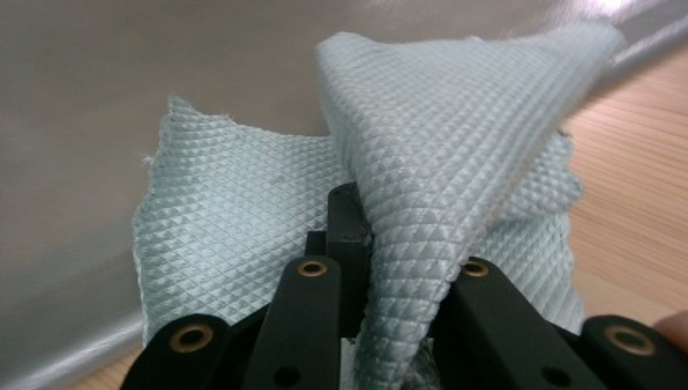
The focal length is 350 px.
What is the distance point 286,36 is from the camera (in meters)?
0.163

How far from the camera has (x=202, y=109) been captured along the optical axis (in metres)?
0.134

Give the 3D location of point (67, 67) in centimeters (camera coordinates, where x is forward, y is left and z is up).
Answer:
(15.3, 12.1, 5.6)

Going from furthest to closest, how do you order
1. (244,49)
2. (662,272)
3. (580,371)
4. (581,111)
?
(244,49) → (581,111) → (662,272) → (580,371)

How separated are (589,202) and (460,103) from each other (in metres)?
0.058

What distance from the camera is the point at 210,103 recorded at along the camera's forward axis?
142 millimetres

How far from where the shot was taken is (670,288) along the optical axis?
0.342ft

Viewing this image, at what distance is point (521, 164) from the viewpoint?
0.090 m

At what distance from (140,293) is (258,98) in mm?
86

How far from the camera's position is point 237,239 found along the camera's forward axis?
9.4cm

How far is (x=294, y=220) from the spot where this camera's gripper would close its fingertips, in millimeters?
27

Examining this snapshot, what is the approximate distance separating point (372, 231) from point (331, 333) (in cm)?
3.1

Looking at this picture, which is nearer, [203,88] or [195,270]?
[195,270]

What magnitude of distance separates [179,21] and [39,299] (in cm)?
13.2

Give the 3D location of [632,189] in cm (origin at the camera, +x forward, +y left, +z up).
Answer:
(12.1, -10.0, 0.2)

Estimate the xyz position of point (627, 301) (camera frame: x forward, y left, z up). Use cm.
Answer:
(10.2, -8.3, -3.1)

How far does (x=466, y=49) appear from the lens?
13.9cm

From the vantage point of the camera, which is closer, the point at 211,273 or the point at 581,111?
the point at 211,273

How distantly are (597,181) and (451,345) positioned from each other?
0.310 feet

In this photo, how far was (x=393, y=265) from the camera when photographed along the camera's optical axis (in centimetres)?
7.6

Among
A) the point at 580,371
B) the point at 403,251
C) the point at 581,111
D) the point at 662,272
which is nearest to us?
the point at 580,371

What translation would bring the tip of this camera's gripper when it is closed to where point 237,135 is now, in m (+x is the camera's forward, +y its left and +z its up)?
(0.009, 0.045, 0.027)

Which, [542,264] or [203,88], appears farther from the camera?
[203,88]

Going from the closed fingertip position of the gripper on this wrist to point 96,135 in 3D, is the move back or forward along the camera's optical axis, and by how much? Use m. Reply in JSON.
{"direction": "forward", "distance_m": 0.022}

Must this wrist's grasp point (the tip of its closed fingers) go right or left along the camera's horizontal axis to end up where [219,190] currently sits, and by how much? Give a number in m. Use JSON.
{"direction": "left", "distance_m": 0.045}

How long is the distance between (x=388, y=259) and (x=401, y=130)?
1.33 inches

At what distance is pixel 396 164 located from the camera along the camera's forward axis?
3.27 inches
